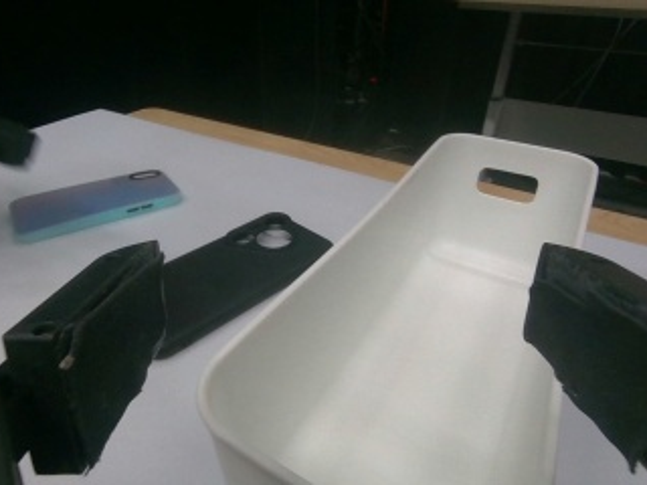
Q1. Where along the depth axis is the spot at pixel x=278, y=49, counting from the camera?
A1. 149.8 centimeters from the camera.

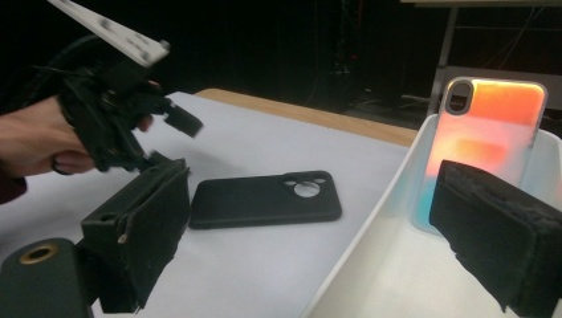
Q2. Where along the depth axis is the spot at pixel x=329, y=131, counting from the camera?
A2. 46.3 centimeters from the camera.

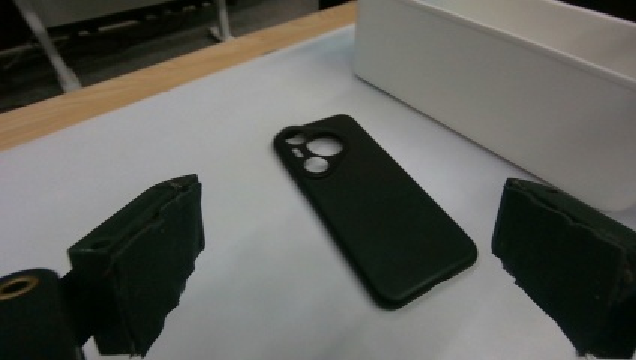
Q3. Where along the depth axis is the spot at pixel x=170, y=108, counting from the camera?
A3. 30.5 centimeters from the camera.

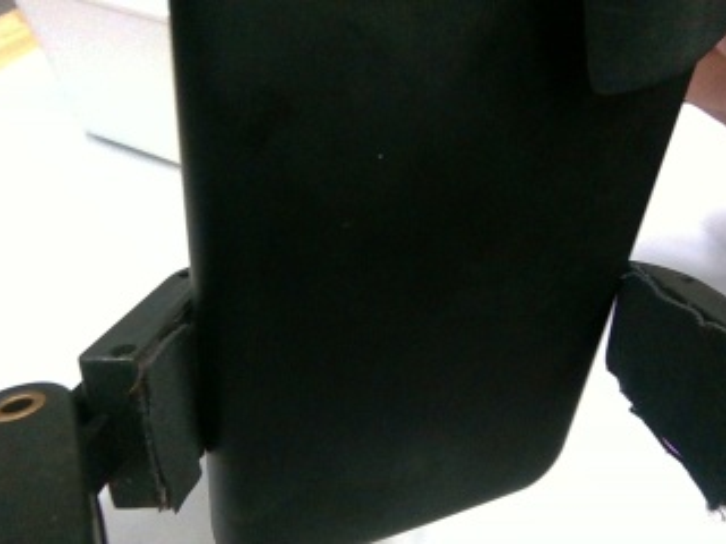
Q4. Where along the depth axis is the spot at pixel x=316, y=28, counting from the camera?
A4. 5.2 centimeters from the camera.

